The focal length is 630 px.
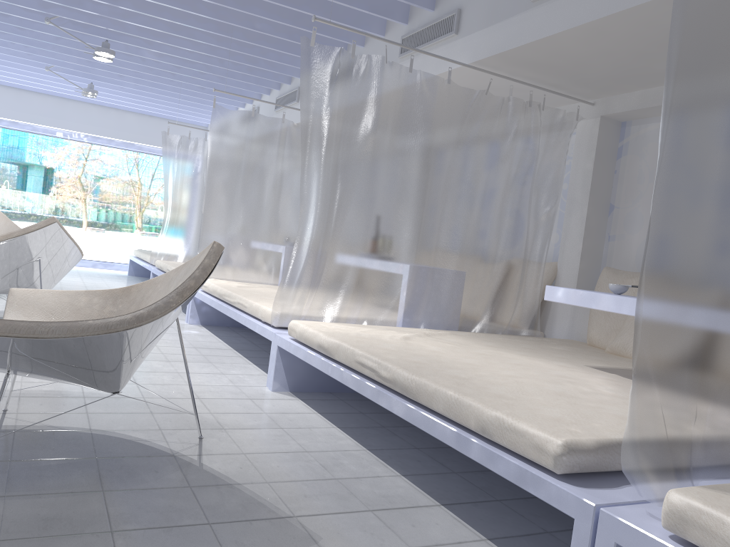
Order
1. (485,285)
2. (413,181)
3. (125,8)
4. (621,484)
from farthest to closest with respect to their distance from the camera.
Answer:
(125,8)
(485,285)
(413,181)
(621,484)

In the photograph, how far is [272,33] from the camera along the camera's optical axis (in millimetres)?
5176

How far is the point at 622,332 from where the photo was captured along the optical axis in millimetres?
3528

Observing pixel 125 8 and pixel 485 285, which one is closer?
pixel 485 285

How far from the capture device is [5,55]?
733 cm

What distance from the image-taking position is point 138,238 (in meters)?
11.5

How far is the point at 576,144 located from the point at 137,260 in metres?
6.10

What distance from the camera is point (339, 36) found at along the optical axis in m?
5.07

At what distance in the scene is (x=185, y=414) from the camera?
2716 mm

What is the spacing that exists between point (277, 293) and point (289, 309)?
110 millimetres

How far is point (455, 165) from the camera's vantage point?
382cm

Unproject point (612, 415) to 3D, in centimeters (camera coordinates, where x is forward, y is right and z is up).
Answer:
(187, 73, -42)

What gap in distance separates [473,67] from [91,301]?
2.52 meters

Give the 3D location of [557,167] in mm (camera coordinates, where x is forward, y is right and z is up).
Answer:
(4128, 1259, 696)

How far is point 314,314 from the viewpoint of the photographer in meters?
3.48

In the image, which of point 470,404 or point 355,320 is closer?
point 470,404

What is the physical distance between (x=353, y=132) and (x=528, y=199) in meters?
1.26

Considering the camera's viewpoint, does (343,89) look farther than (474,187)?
No

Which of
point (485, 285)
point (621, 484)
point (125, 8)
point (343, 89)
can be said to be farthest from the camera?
point (125, 8)

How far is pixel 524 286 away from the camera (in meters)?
4.18

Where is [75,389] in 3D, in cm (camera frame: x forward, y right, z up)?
(288, -132, -53)

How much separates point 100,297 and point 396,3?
306 centimetres

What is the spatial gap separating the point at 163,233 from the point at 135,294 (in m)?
5.00
